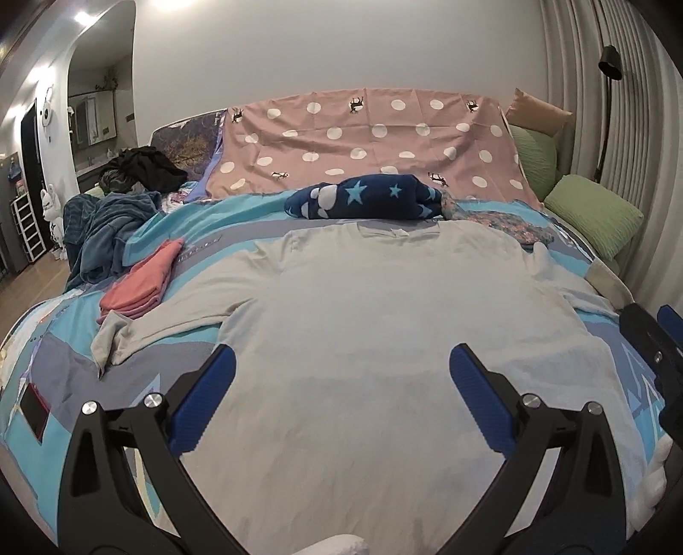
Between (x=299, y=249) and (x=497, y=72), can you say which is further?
(x=497, y=72)

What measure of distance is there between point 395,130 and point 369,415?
1.167m

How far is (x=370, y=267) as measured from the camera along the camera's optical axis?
1.201 feet

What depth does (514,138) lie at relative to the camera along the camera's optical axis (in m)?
1.009

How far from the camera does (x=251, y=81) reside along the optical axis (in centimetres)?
108.5

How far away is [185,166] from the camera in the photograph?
1.089m

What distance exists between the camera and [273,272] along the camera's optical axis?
360 millimetres

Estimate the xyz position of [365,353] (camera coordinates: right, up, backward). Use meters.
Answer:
(0.023, -0.078, -0.239)

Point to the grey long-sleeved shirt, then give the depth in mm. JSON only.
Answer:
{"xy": [384, 325], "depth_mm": 271}

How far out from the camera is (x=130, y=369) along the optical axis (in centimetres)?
23.5

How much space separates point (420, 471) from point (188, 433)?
0.521 feet

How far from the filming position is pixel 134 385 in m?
0.208

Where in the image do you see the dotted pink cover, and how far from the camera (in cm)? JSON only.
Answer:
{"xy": [363, 137], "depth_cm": 105.9}

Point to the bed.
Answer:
(56,376)

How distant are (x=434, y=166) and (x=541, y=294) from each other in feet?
2.703

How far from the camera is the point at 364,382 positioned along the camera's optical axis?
211 millimetres

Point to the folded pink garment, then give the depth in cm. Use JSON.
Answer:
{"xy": [141, 286], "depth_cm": 45.2}

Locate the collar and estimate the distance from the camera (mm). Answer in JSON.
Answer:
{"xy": [399, 233], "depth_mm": 451}

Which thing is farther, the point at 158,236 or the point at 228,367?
the point at 158,236

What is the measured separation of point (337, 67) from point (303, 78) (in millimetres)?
183

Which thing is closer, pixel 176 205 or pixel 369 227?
pixel 369 227

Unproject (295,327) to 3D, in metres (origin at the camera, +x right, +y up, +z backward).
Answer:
(-0.048, -0.059, -0.271)
